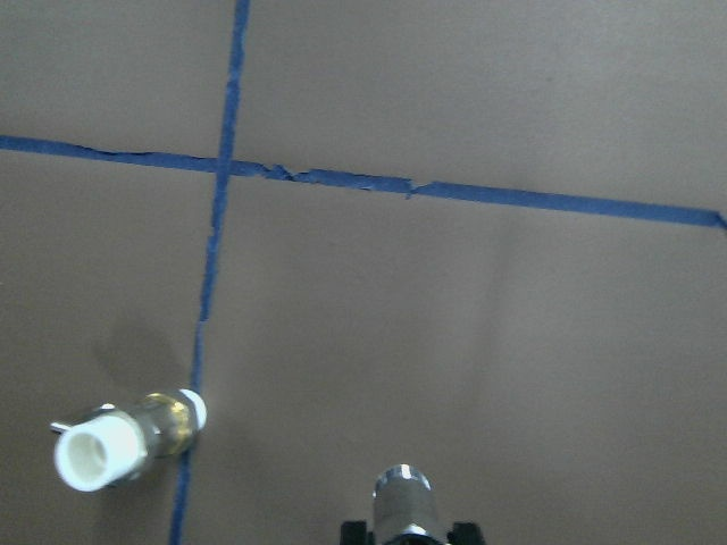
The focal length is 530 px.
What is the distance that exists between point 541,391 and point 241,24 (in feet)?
1.01

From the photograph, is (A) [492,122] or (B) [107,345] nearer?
(A) [492,122]

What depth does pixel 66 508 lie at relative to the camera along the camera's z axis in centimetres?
36.3

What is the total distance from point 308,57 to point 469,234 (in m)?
0.16

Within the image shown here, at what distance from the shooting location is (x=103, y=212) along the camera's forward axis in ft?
1.20

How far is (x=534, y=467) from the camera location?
1.045 feet

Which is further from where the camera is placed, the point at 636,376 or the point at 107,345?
the point at 107,345

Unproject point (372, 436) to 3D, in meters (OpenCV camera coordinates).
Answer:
(0.004, 0.105, 0.334)

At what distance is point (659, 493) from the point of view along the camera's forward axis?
308 millimetres

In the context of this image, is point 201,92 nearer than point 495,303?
No

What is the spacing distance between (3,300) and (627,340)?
1.377ft

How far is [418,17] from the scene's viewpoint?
1.100 feet

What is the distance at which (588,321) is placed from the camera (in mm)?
316

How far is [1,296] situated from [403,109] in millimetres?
312

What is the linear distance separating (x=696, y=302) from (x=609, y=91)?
0.446ft

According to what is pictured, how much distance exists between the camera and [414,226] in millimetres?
333

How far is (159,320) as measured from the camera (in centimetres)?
35.7

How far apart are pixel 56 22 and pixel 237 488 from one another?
351mm

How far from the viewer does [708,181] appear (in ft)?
1.01

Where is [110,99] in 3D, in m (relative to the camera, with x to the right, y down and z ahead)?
(-0.177, -0.120, 0.366)

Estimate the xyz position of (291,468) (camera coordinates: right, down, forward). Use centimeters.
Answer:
(-4.8, 12.8, 34.1)
